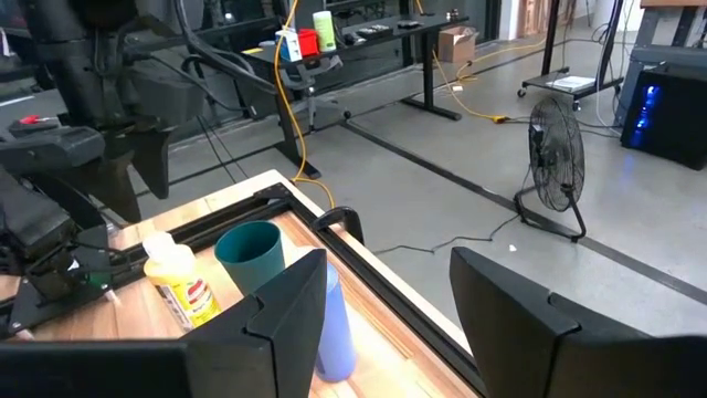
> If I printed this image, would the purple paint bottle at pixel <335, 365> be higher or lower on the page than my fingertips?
lower
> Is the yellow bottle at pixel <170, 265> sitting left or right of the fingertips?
left
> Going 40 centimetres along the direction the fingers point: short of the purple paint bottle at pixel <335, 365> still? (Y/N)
N
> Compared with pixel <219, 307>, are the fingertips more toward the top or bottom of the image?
top
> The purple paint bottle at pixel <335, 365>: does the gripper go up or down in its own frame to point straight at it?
down
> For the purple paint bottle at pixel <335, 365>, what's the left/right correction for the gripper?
3.7 centimetres left
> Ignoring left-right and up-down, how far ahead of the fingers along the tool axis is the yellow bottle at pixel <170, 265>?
22.7 centimetres
